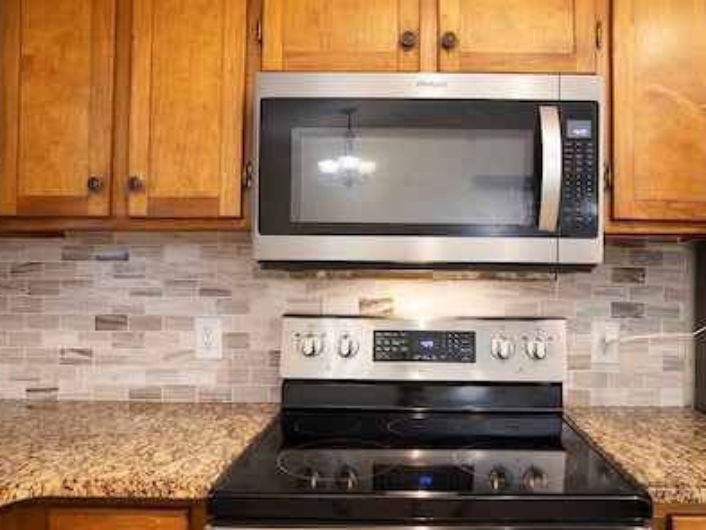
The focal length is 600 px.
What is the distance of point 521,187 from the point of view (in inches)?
52.7

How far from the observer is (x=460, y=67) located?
1414 millimetres

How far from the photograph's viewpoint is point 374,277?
5.67 ft

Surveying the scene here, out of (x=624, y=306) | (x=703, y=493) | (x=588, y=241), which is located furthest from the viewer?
(x=624, y=306)

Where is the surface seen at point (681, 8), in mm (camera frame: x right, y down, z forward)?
(778, -605, 1378)

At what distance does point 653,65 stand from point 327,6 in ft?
2.56

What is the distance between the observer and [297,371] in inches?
61.8

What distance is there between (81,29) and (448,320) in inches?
44.8

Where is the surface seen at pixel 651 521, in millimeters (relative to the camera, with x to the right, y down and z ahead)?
(549, 473, 1029)

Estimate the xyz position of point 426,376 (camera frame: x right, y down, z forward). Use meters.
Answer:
(0.20, 0.29, 1.54)

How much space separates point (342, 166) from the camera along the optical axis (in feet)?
4.51

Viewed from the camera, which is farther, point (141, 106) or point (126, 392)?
point (126, 392)

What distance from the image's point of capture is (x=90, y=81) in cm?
150

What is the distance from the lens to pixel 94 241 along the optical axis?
180cm

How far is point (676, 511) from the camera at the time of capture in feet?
3.36

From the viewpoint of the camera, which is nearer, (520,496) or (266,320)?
(520,496)

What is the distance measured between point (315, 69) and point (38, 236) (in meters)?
0.95

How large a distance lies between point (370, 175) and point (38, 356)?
115cm

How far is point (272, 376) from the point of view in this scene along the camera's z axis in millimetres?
1743

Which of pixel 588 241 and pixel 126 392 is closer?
pixel 588 241

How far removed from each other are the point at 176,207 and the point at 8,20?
0.59 metres

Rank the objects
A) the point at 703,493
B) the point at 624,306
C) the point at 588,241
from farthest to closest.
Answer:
the point at 624,306, the point at 588,241, the point at 703,493

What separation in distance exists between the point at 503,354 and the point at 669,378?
21.7 inches
